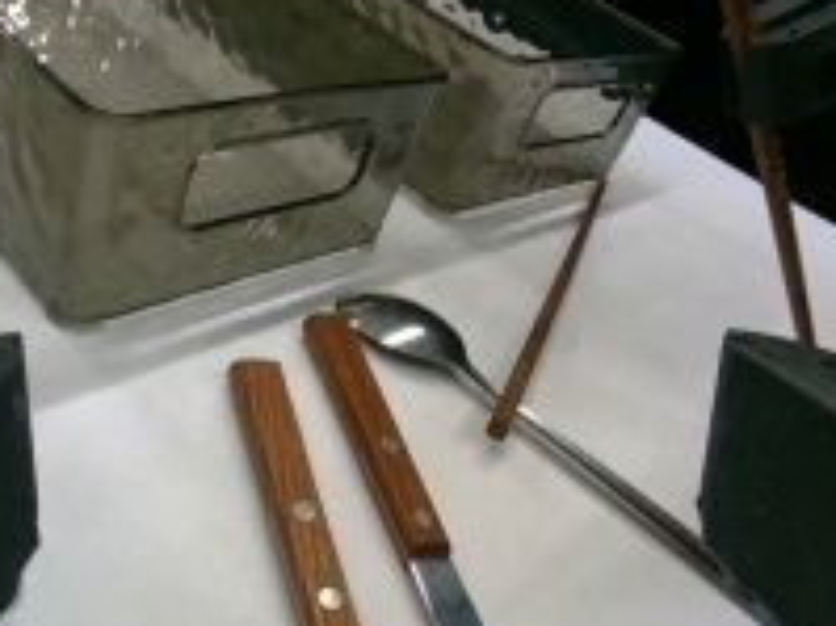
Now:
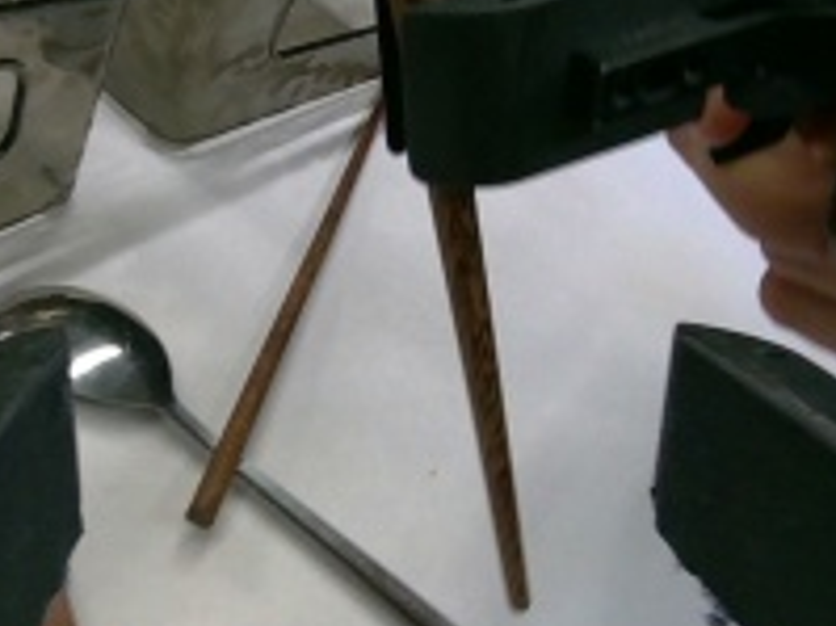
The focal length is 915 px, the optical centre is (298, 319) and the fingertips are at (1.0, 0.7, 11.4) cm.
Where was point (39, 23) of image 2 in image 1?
[386, 97]
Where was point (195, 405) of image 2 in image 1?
[482, 369]
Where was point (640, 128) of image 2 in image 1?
out of view
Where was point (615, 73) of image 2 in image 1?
out of view
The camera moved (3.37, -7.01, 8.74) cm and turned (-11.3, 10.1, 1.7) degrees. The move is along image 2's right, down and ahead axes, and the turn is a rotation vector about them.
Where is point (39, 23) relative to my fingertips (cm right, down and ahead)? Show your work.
Same point in image 1: (386, 97)
Lens distortion: small
Corrected for the turn = (386, 97) rotated by (11.3, -10.1, -1.7) degrees = (214, -107)
Shift in x = 214 - 39 = 175 px
Pixels from centre = 214 - 298 = -84 px
Depth = (focal length * move right - pixels from centre * move ahead) / shift = (915 * 3.37 - (-84) * 8.74) / 175 = (3083.55 - (-734.16)) / 175 = 3817.71 / 175 = 21.8 cm
Right of the camera = (x - centre x) * depth / focal length = (39 - 298) * 21.8 / 915 = -6.2 cm
Down from the camera = (y - centre y) * depth / focal length = (23 - 319) * 21.8 / 915 = -7.1 cm
From the fingertips = (right, down, depth) - fingertips = (-6.2, -7.1, 21.8) - (1.0, 0.7, 11.4) = (-7.2, -7.8, 10.4) cm
Would the fingertips close on that exact spot? no
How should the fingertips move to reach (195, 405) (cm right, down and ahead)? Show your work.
Same point in image 1: (482, 369)
Lens distortion: small
Corrected for the turn = (482, 369) rotated by (11.3, -10.1, -1.7) degrees = (317, 185)
Shift in y = 185 - 405 = -220 px
Pixels from centre = 185 - 319 = -134 px
Depth = (focal length * move down - pixels from centre * move ahead) / shift = (915 * (-7.01) - (-134) * 8.74) / (-220) = (-6414.15 - (-1171.16)) / (-220) = -5242.99 / (-220) = 23.8 cm
Right of the camera = (x - centre x) * depth / focal length = (195 - 298) * 23.8 / 915 = -2.7 cm
Down from the camera = (y - centre y) * depth / focal length = (405 - 319) * 23.8 / 915 = 2.2 cm
From the fingertips = (right, down, depth) - fingertips = (-2.7, 2.2, 23.8) - (1.0, 0.7, 11.4) = (-3.7, 1.5, 12.4) cm
Would the fingertips close on that exact spot? no
